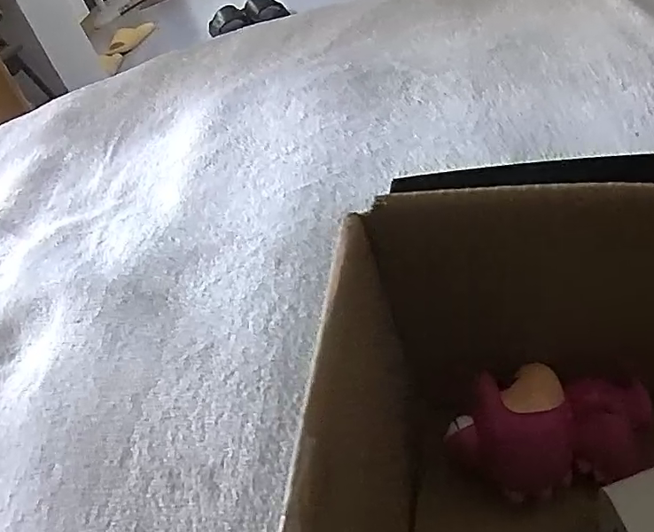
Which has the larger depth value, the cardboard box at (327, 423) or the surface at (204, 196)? surface at (204, 196)
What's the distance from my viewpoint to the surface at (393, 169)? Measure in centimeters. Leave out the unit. 38.8
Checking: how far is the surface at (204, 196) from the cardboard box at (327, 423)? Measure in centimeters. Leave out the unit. 32.4
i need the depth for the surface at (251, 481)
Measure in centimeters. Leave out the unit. 24.3
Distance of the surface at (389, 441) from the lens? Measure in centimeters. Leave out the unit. 17.9
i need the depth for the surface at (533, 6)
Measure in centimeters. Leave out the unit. 51.1
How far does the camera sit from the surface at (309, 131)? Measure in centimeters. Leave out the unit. 45.3
